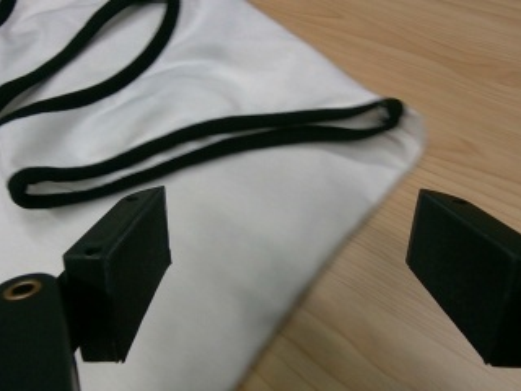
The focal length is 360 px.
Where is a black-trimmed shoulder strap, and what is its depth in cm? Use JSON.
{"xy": [290, 127], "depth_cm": 17.4}
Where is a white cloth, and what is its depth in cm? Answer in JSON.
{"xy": [269, 206], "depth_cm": 15.6}
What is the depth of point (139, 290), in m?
0.08
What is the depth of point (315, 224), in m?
0.15
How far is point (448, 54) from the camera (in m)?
0.20
